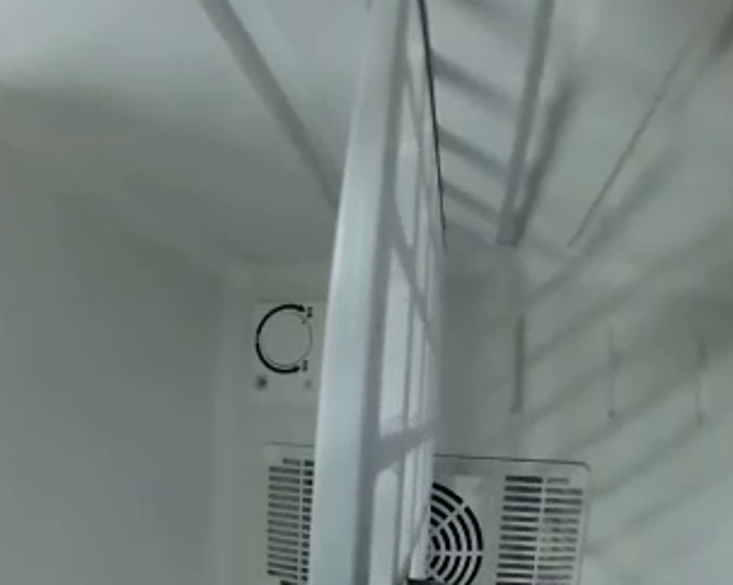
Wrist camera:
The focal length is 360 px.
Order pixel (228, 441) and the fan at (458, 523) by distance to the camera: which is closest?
the fan at (458, 523)
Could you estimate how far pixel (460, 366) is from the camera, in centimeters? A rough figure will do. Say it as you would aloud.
twenty-one centimetres
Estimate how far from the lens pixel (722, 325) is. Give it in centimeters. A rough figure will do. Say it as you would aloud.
nineteen centimetres
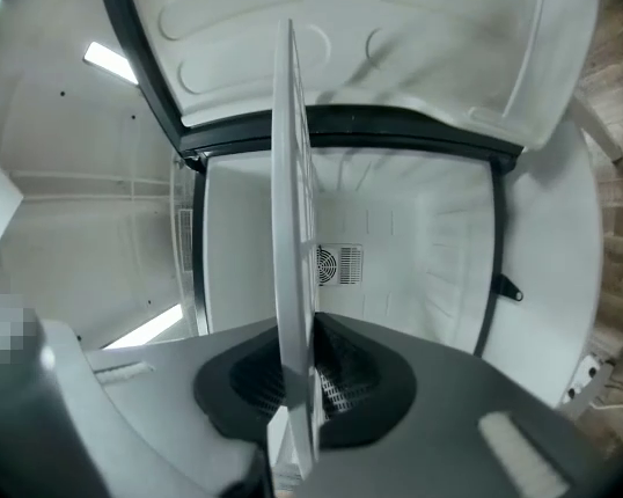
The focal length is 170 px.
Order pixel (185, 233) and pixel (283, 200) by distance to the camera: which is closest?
pixel (283, 200)
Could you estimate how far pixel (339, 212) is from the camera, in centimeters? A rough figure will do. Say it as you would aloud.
forty centimetres
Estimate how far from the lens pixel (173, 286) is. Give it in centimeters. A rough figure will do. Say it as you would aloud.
two hundred thirty centimetres
